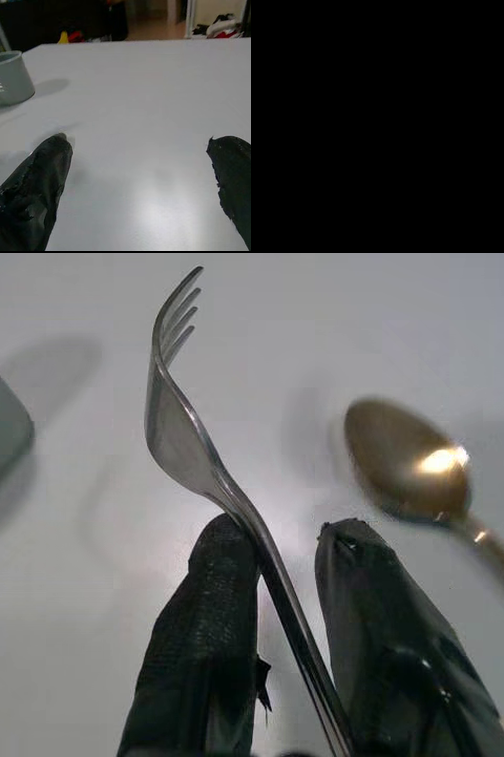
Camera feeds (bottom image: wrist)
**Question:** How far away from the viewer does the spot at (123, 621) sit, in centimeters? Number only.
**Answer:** 17

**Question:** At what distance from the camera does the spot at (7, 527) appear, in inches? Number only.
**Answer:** 8

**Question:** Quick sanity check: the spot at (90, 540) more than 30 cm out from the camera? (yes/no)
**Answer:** no

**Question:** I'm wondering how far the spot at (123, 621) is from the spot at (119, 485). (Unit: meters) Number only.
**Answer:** 0.07

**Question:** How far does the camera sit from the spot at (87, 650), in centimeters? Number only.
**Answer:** 16

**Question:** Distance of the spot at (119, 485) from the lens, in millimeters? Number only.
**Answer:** 200

